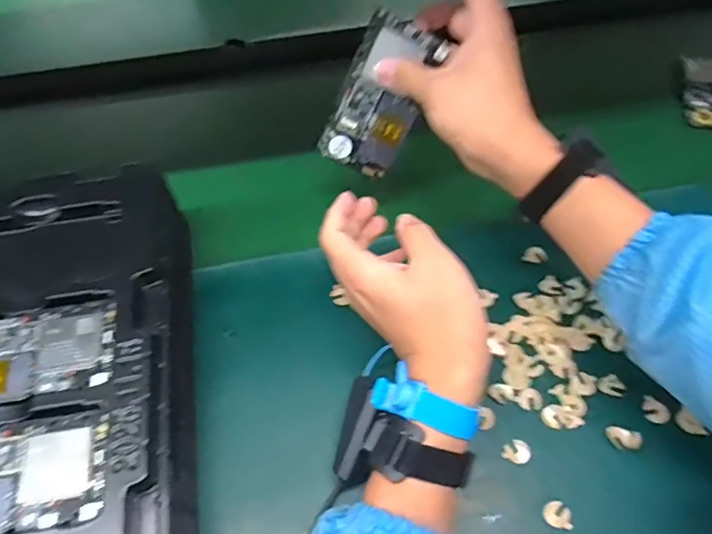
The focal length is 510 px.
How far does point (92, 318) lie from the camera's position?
1.197ft

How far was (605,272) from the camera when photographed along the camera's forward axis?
1.198ft

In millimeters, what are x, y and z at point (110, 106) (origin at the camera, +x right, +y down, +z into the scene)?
(-304, -198, 639)

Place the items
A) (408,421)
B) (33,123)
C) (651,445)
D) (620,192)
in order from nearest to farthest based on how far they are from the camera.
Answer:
(408,421) → (620,192) → (651,445) → (33,123)

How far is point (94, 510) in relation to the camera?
0.985ft

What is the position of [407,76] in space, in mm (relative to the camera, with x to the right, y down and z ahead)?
(40, -148, 411)

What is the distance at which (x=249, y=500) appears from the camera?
1.206ft

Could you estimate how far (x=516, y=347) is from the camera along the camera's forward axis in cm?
43.3

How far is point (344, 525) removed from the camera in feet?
0.990

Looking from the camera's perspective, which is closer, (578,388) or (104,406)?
(104,406)

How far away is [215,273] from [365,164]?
0.551 ft

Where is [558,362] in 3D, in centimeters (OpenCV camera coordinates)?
(16.8, 8.0, 42.8)

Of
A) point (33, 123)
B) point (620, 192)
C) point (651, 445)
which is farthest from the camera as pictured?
point (33, 123)

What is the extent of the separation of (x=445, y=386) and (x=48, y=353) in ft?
0.897

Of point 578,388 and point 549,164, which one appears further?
point 578,388

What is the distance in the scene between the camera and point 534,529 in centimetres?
36.0

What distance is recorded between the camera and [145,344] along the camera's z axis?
349mm

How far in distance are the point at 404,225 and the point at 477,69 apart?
0.121 metres

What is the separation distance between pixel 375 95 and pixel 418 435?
282 mm

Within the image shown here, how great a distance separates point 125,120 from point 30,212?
0.872 ft

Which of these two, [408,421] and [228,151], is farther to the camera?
[228,151]

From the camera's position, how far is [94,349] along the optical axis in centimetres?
35.4

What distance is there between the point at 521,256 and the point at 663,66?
0.370 m
